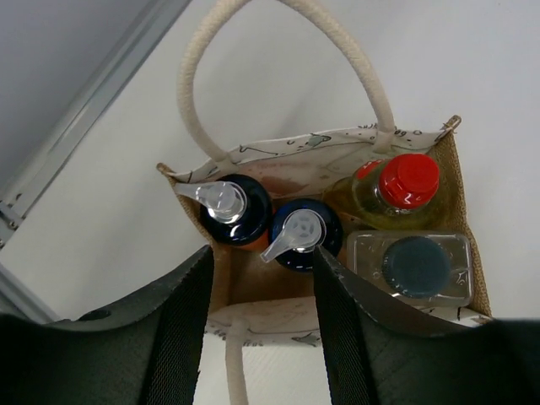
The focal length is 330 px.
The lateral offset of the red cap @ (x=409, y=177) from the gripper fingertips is 7.6 centimeters to the right.
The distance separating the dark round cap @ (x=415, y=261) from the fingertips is 9.2 centimeters.
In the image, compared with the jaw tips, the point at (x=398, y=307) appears lower.
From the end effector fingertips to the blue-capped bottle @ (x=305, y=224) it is 5.4 centimeters.
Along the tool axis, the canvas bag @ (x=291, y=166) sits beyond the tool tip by 12.5 centimeters.
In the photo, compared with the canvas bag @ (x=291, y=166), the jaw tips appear lower.
